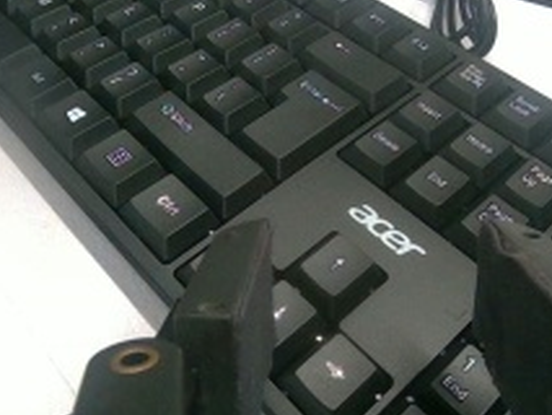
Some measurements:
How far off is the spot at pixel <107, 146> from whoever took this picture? 16.5 centimeters
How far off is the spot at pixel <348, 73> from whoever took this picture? 17.7 centimeters
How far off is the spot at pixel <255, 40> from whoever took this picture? 19.1 centimeters
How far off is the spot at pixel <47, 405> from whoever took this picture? 13.8 centimeters
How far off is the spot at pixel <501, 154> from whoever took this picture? 15.3 centimeters
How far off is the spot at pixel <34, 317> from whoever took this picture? 15.4 centimeters
